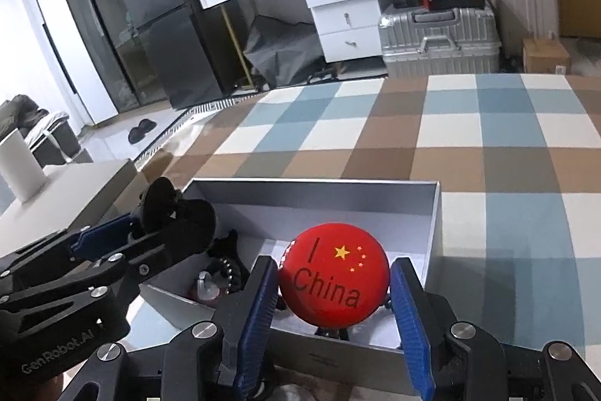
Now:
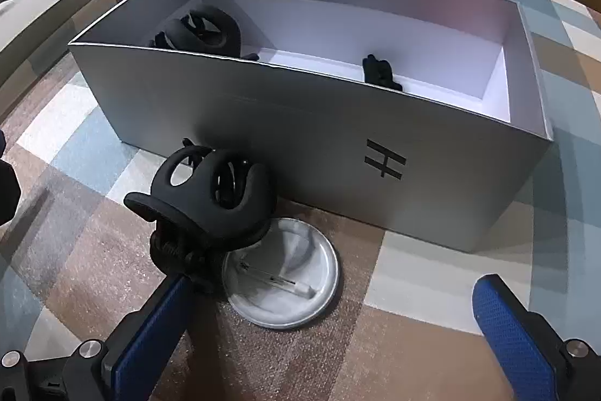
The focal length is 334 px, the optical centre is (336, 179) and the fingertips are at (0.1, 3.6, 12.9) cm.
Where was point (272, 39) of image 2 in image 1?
[272, 234]
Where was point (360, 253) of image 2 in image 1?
out of view
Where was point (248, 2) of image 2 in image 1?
[245, 212]
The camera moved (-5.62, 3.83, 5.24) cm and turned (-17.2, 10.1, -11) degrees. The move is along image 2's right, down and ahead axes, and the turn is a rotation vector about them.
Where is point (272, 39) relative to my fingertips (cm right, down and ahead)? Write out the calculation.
Match in image 1: (272, 234)
Lens distortion: too large to triangulate
Depth ~ 18.7 cm
Right of the camera ~ -3.8 cm
Down from the camera ~ -8.5 cm
Offset = (right, down, depth) - fingertips = (-3.8, -8.5, 18.7) - (0.1, 3.6, 12.9) = (-3.9, -12.1, 5.8) cm
Would closing now pinch that exact spot? no
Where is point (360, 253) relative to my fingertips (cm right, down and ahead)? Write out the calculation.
Match in image 1: out of view, so can't triangulate
Depth ~ 12.2 cm
Right of the camera = (x - centre x) * depth / focal length = (360 - 336) * 12.2 / 334 = 0.9 cm
Down from the camera = (y - centre y) * depth / focal length = (253 - 179) * 12.2 / 334 = 2.7 cm
Offset = (right, down, depth) - fingertips = (0.9, 2.7, 12.2) - (0.1, 3.6, 12.9) = (0.8, -0.9, -0.7) cm
Would closing now pinch that exact spot? maybe
